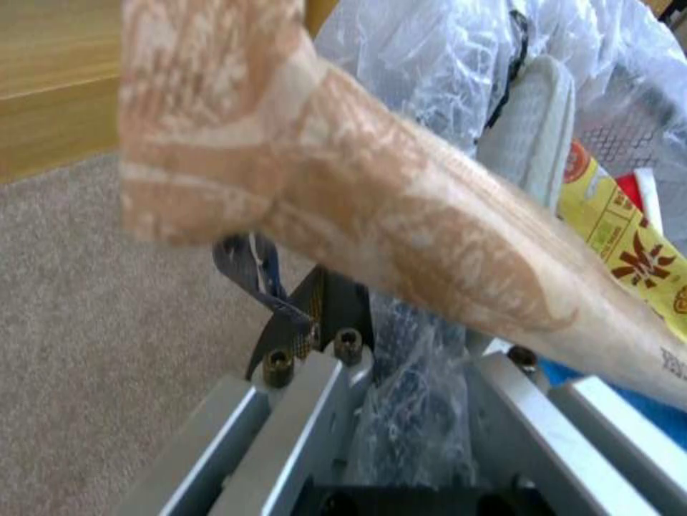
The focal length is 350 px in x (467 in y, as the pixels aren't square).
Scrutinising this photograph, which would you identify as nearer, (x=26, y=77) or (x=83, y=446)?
(x=83, y=446)

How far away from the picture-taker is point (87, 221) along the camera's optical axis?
0.438 m

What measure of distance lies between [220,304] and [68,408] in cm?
17.2

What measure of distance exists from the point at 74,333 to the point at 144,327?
0.068 meters

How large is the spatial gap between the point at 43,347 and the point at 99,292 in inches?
2.60

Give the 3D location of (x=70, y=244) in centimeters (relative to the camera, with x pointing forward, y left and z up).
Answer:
(41.8, 32.8, 1.4)

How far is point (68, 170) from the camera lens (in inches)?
18.08

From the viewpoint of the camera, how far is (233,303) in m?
0.456

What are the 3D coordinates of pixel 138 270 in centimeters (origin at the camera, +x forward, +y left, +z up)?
(43.3, 25.4, -0.9)

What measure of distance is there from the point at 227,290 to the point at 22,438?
224mm

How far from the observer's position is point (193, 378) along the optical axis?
401 millimetres

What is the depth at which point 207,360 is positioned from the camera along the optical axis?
0.414 m

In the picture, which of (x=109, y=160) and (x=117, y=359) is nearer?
(x=117, y=359)

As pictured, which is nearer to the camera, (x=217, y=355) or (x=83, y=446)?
(x=83, y=446)

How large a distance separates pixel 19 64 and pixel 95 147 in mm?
98

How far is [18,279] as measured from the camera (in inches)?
15.08

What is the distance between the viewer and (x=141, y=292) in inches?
16.68

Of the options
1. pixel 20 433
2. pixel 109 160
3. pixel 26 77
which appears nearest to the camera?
pixel 20 433

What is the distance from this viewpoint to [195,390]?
39.6 cm

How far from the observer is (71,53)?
0.429 meters

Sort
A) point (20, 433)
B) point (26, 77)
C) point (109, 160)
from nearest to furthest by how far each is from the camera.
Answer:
point (20, 433) < point (26, 77) < point (109, 160)

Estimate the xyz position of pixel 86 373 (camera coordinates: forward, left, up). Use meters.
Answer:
(0.367, 0.271, -0.090)

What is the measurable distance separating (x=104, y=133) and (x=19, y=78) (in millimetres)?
94
